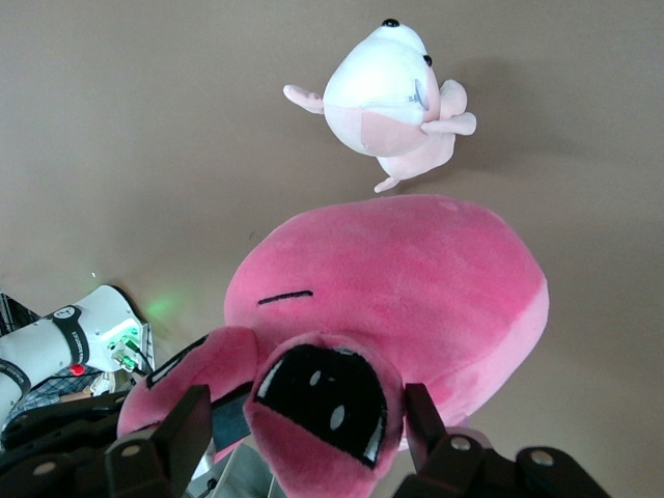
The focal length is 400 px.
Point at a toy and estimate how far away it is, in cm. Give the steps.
Pixel: (384, 106)
Edge pixels: (344, 143), (430, 68)
Size in the image = √((430 − 344)² + (143 − 68)²) = 114 px
Physical size ≈ 9.4 cm
Depth = focal length × physical size / size in the image = 400 × 9.4 / 114 = 33.0 cm
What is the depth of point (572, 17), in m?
0.38
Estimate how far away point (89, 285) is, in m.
0.98
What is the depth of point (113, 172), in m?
0.78
